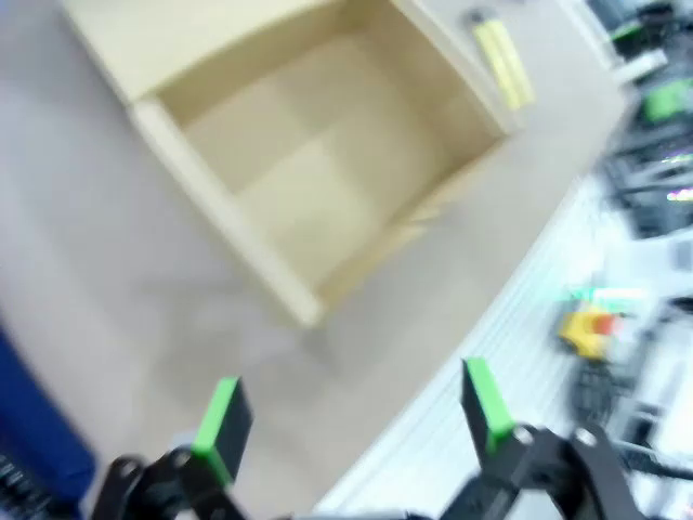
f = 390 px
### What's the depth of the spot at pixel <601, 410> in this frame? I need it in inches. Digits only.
24

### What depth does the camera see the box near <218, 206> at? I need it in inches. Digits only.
9

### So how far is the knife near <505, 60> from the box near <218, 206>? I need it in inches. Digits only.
17

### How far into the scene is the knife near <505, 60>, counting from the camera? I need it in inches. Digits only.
18

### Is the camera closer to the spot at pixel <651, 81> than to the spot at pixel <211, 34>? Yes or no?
no

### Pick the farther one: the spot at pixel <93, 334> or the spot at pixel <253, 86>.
spot at pixel <253, 86>

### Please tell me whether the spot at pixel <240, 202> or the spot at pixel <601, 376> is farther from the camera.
spot at pixel <601, 376>

